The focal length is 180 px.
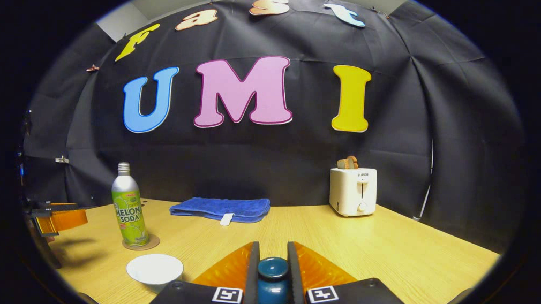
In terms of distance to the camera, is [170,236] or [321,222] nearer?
[170,236]

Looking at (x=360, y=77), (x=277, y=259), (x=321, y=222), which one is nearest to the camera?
(x=277, y=259)

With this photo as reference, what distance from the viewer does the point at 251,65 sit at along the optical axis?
59.1cm

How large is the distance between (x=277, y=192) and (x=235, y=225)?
253 millimetres

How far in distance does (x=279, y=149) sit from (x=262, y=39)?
542 mm

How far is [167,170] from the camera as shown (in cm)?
65.7

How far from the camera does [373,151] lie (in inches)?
23.51

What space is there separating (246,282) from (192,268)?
8.82 inches

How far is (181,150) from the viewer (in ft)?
2.10

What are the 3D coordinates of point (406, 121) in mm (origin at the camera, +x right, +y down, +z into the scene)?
(561, -164, 538)

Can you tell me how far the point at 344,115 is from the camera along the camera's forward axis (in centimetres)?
59.6

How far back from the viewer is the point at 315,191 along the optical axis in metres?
0.66

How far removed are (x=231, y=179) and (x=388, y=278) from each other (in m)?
0.63

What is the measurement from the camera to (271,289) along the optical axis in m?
0.08

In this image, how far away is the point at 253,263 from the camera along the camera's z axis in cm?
9.6

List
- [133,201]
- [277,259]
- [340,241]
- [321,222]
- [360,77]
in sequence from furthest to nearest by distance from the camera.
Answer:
[360,77] > [321,222] > [340,241] > [133,201] > [277,259]

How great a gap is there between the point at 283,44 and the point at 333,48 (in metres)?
0.21

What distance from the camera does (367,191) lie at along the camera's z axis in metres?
0.44

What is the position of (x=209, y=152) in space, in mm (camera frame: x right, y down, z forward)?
(-239, 0, 646)

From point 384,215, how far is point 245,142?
57.6 centimetres

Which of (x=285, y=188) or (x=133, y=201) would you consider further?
(x=285, y=188)

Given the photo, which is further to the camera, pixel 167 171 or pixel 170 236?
pixel 167 171

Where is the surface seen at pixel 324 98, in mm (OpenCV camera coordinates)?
(203, -232, 600)
